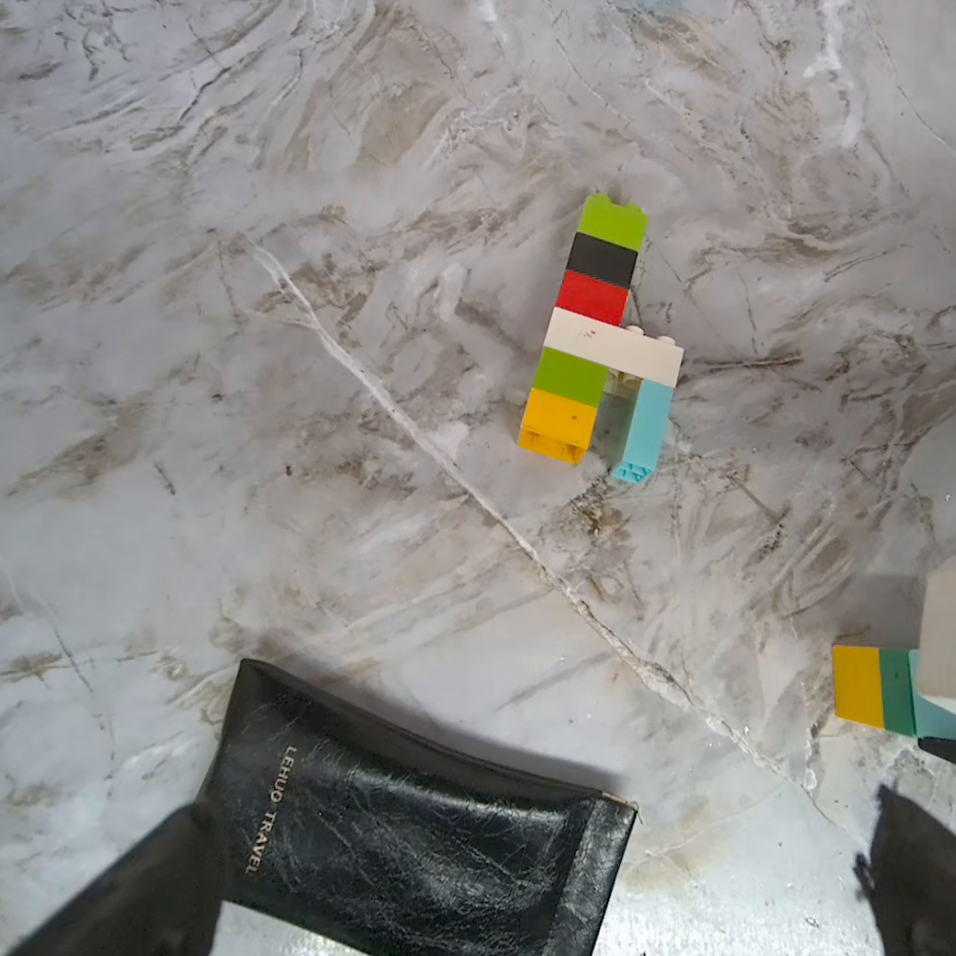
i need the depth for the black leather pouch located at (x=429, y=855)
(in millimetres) I'd estimate 269 mm.
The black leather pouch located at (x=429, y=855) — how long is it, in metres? It measures roughly 0.17 m.
